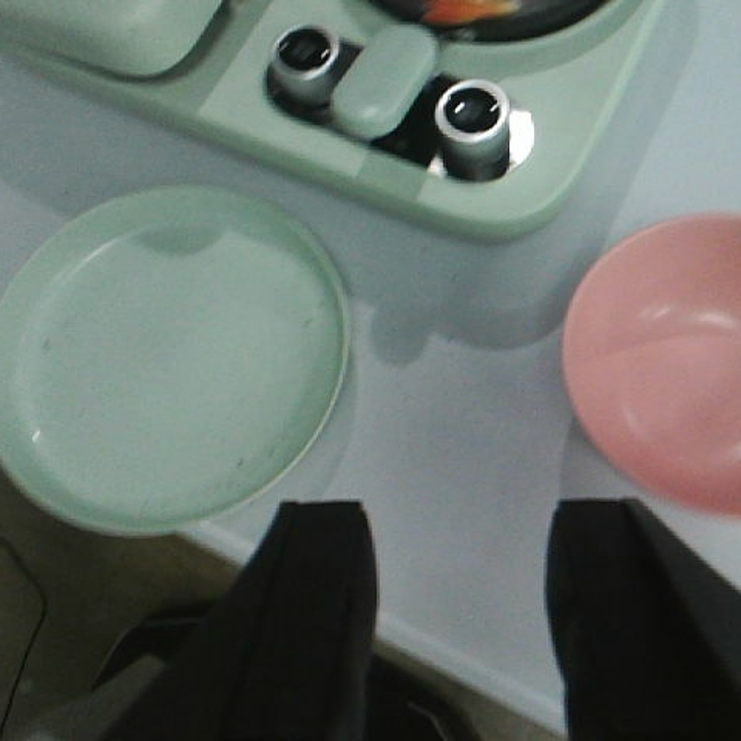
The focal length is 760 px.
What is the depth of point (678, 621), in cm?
8.3
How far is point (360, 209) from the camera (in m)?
0.42
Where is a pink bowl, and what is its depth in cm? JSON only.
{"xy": [734, 358], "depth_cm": 36.0}
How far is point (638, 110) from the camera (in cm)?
42.4
